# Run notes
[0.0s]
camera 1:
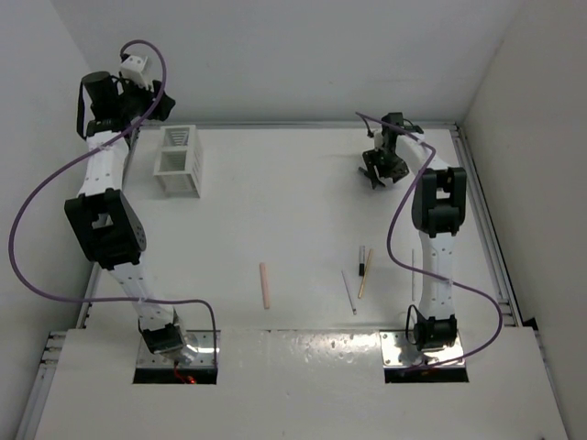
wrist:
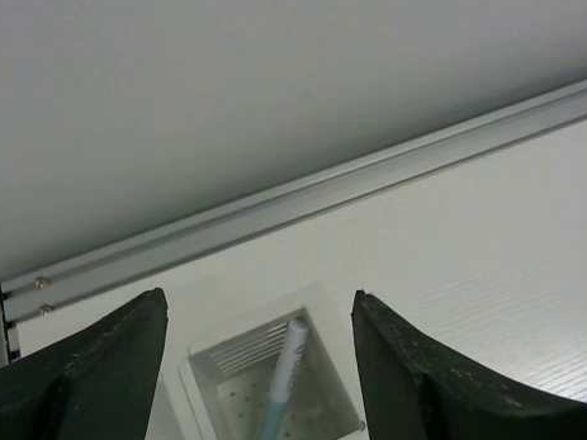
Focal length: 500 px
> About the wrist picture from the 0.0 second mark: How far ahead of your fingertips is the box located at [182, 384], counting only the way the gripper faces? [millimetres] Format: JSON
{"result_mm": 34}
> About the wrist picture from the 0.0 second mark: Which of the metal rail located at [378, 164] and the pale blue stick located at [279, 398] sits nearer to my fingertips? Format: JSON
{"result": "pale blue stick"}
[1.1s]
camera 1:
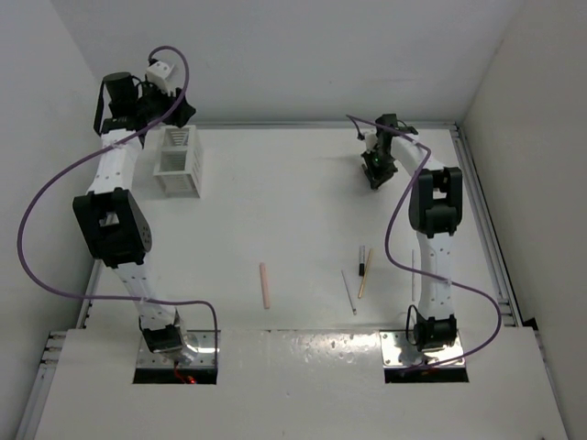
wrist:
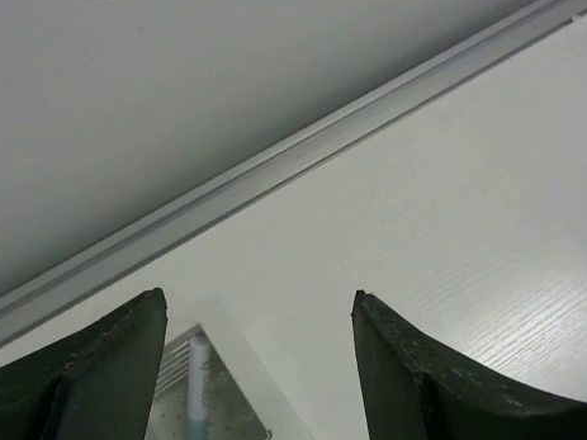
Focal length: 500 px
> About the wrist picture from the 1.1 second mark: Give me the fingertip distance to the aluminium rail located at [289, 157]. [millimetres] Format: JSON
{"result_mm": 357}
